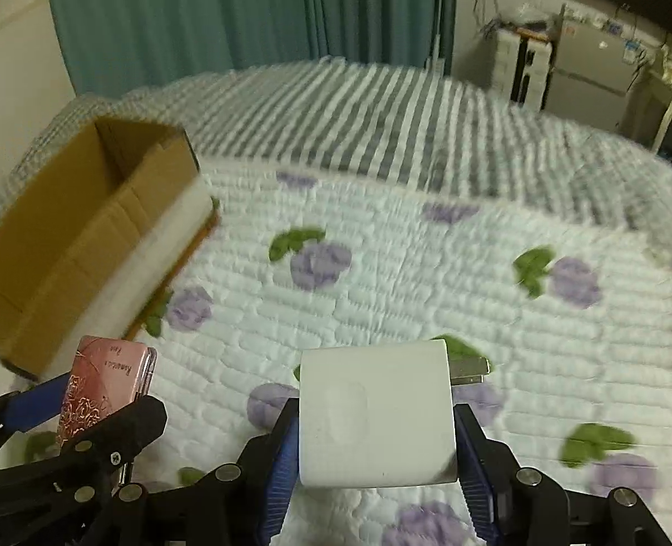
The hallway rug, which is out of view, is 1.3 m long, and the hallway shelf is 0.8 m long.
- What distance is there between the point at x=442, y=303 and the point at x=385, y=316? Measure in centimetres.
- 3.9 centimeters
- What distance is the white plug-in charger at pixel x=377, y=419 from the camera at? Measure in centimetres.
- 9.3 centimeters
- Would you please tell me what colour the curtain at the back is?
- The curtain is a bluish green.
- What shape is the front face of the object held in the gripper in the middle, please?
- Roughly square with rounded corners
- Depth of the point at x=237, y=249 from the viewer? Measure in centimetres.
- 28.2 centimeters
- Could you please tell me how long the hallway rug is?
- 1.3 m
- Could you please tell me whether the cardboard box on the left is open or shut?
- Open
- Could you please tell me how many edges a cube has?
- A cube has twelve edges.
